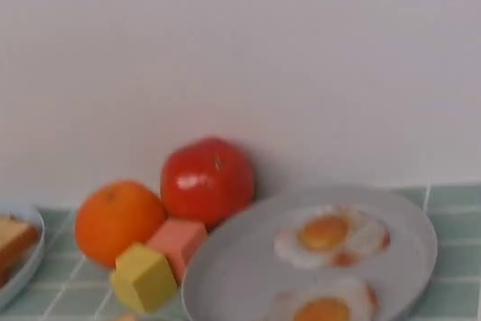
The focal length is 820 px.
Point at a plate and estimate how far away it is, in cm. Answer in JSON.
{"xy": [240, 274], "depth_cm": 63.1}
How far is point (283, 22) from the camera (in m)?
0.609
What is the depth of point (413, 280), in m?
0.568
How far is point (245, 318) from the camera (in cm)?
58.7
